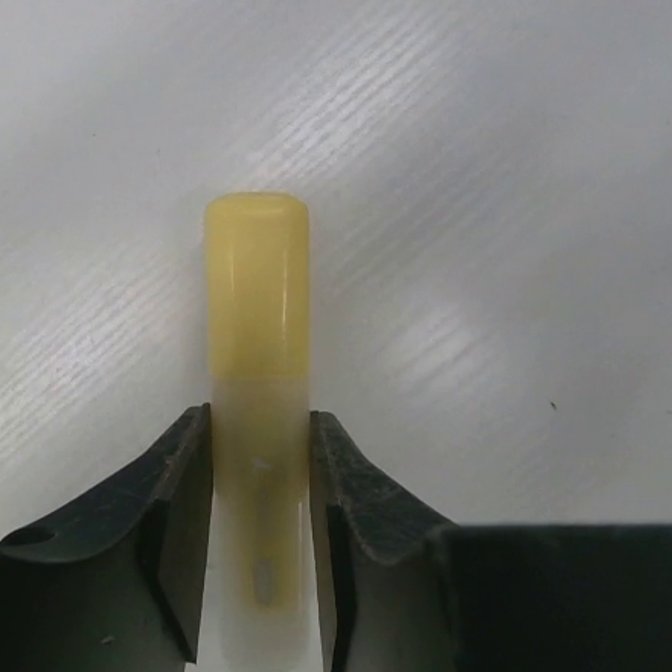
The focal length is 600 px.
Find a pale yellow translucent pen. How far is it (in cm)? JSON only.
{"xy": [256, 232], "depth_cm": 12.8}
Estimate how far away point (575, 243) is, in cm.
16.5
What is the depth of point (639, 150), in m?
0.163
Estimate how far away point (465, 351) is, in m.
0.167
